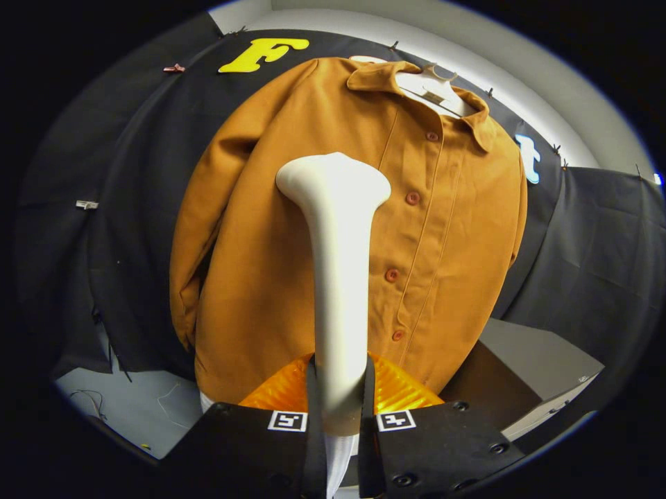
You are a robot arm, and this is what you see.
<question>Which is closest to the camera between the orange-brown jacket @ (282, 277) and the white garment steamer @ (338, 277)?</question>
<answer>the white garment steamer</answer>
